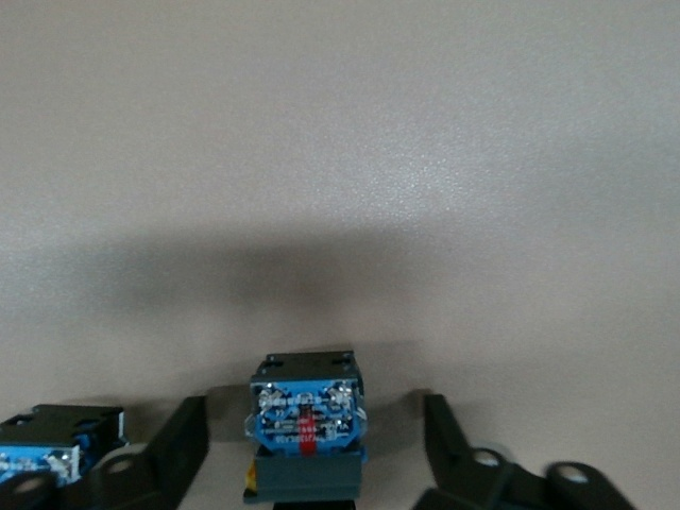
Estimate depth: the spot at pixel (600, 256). About 14.9 cm
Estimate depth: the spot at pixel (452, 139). About 14.6 cm
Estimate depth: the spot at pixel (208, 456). About 15.5 cm
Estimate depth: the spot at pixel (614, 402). About 15.3 cm
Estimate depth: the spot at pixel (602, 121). About 14.5 cm
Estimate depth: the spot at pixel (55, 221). About 14.7 cm
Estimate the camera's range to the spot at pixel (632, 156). About 14.6 cm
